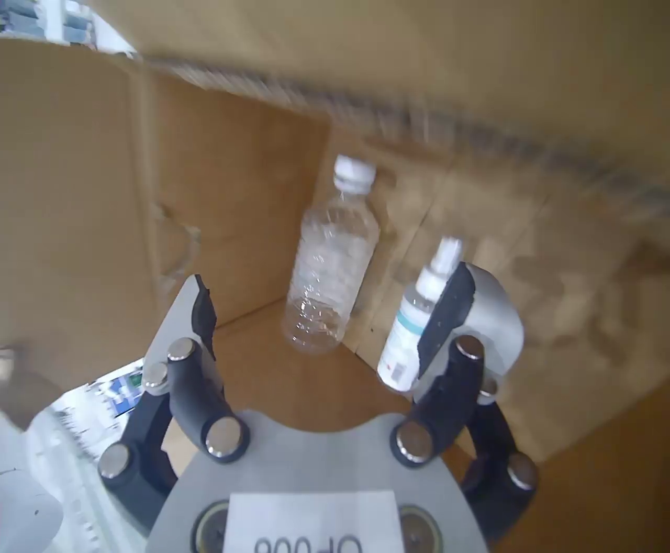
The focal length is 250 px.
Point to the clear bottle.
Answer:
(326, 261)

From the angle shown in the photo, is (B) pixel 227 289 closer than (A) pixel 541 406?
No

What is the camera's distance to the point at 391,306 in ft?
0.777

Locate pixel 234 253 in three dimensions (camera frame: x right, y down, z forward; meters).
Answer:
(-0.083, -0.014, 0.224)

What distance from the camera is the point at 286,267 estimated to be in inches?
11.33

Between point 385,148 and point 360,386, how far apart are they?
0.731 ft

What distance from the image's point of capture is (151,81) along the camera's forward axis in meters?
0.122

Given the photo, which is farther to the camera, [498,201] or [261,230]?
[261,230]

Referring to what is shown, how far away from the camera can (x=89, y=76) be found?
0.341ft

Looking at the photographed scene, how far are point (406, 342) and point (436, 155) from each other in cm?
13.8

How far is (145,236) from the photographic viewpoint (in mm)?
163

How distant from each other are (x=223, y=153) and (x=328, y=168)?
0.102m

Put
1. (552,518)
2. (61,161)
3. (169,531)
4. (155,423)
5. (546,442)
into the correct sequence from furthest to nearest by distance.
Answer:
(546,442) → (552,518) → (61,161) → (155,423) → (169,531)

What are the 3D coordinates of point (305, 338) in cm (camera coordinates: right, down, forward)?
(-2.2, 7.0, 25.5)

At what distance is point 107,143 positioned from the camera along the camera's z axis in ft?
0.403

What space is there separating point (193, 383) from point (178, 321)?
3.2 centimetres

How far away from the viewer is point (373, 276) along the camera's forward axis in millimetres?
241

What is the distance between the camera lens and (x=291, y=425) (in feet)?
0.683
